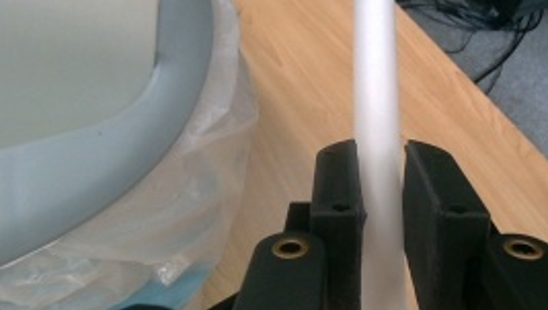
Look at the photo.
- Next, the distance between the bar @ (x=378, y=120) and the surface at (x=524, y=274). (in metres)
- It's about 0.054m.
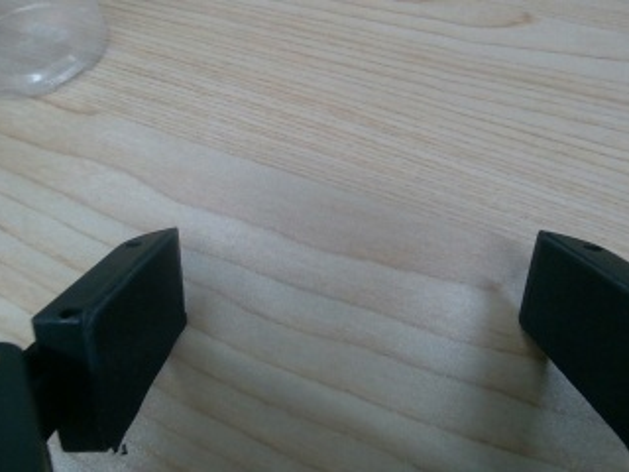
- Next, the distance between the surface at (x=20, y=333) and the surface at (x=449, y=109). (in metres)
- It's about 0.133m.
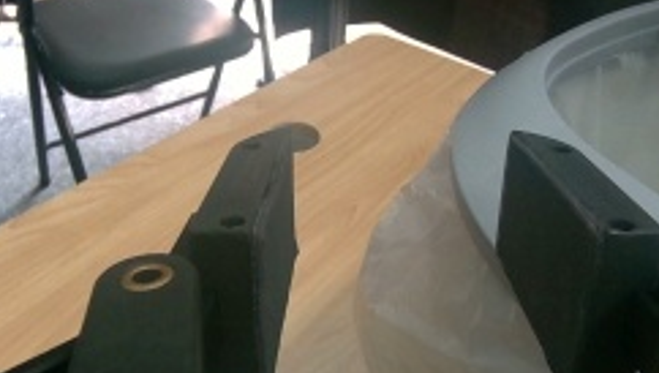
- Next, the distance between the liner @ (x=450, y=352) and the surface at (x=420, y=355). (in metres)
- It's about 0.009m.
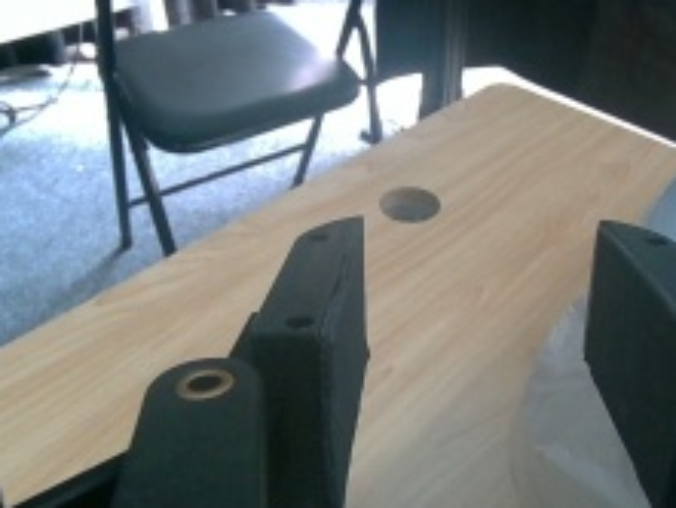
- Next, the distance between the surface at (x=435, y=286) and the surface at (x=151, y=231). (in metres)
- It's about 1.135m.
